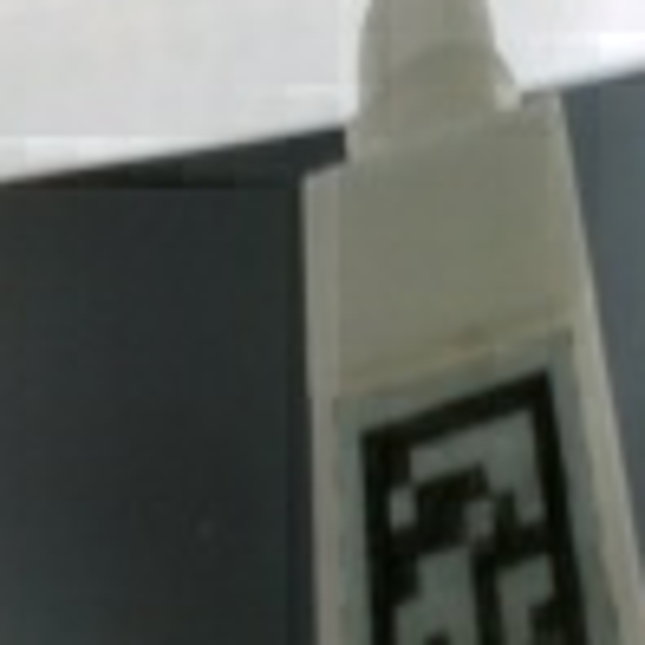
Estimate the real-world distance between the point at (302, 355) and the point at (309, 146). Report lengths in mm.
41

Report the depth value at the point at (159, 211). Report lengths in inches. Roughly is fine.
10

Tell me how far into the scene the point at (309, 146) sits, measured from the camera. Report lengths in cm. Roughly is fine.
24

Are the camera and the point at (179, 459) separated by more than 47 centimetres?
nope

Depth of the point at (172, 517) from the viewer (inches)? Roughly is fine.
12

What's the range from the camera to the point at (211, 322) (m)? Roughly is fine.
0.27

